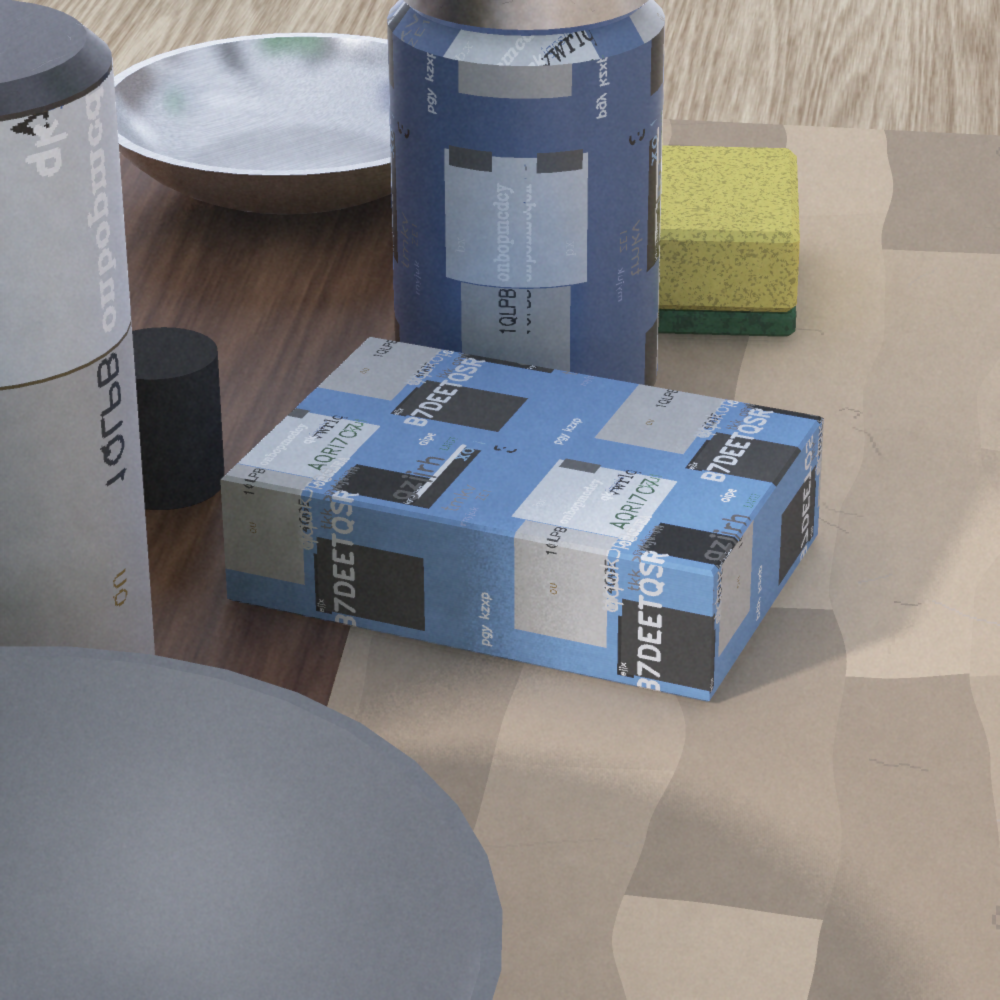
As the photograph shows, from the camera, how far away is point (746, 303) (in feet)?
2.315

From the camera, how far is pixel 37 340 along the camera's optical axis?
50.4 centimetres

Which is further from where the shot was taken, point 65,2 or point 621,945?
point 65,2

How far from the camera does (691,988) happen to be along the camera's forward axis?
0.491 m

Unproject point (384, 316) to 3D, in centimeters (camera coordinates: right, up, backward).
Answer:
(-2.8, 4.5, -72.2)

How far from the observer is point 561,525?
569 mm

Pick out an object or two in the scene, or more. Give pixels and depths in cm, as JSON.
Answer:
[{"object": "cap", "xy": [178, 416], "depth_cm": 62.6}]

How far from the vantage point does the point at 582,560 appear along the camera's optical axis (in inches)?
22.18

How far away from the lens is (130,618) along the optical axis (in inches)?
21.43

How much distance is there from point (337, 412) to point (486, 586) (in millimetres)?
60

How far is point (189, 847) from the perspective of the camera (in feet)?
1.589

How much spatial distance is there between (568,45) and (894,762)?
0.552 ft

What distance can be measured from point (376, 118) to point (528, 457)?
0.248 metres

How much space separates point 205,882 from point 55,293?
4.06 inches

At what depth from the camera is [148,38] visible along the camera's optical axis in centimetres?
332.7

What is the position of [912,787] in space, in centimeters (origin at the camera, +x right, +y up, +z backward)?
(7.5, -5.3, -54.3)

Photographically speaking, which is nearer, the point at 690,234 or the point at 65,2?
the point at 690,234

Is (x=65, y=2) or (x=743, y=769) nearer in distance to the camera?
(x=743, y=769)
